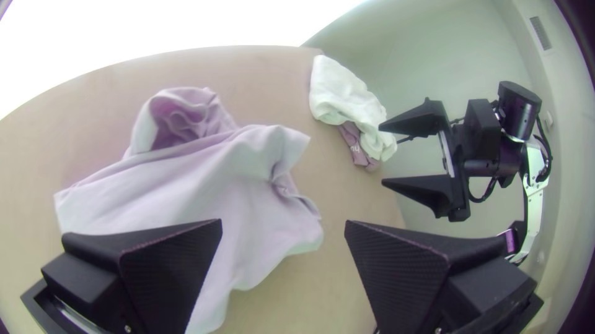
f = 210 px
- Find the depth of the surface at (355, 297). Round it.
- about 40 centimeters
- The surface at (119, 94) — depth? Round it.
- about 20 centimeters
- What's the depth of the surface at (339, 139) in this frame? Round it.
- about 50 centimeters
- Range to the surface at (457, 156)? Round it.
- about 18 centimeters
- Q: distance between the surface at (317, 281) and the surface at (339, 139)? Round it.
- about 33 centimeters
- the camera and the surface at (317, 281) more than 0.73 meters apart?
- no
